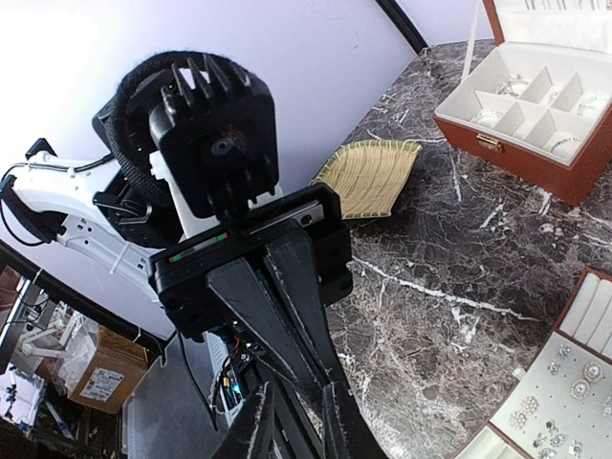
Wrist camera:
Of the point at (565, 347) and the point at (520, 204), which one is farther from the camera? point at (520, 204)
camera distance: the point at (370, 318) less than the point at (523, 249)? No.
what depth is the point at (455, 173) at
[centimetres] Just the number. 40.5
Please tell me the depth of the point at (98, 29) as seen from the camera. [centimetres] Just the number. 48.0
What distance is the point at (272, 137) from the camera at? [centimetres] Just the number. 9.7
